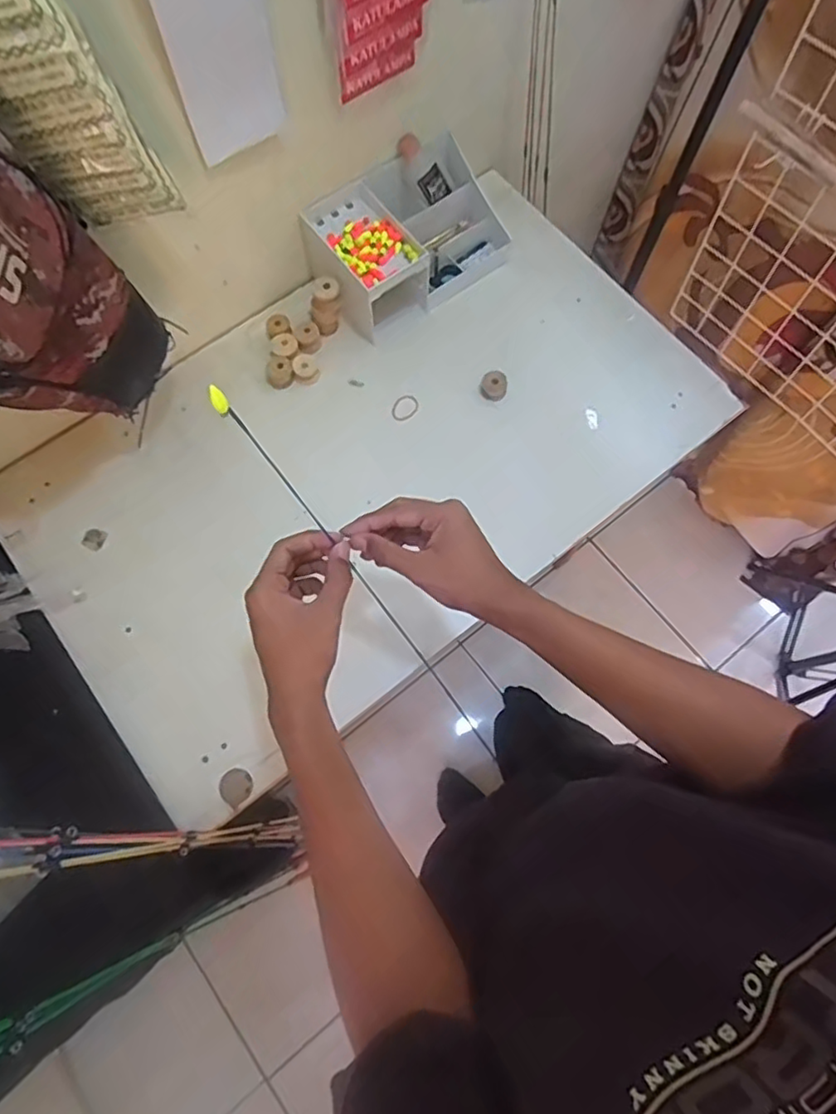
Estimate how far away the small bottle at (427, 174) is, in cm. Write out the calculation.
Edge pixels: (400, 137), (443, 200)
Real size ≈ 9.6 cm
Apparent size = √((443 − 400)² + (200 − 137)²) = 76 px
Focal length ≈ 610 px
Depth = focal length × real size / apparent size = 610 × 9.6 / 76 = 77.1 cm
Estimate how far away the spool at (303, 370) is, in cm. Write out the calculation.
Edge pixels: (305, 353), (305, 385)
Real size ≈ 4.0 cm
Apparent size = 385 − 353 = 32 px
Depth = focal length × real size / apparent size = 610 × 4.0 / 32 = 76.2 cm
